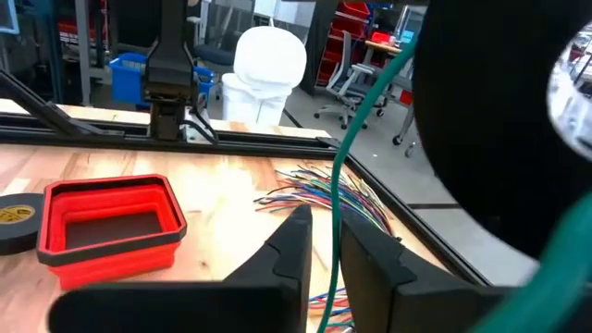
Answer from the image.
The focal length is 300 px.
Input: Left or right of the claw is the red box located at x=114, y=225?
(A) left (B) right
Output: A
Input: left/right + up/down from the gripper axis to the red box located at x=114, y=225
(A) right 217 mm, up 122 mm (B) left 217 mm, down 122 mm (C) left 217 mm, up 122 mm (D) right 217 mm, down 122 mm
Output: B
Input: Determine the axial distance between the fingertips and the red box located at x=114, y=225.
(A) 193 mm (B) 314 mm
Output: A
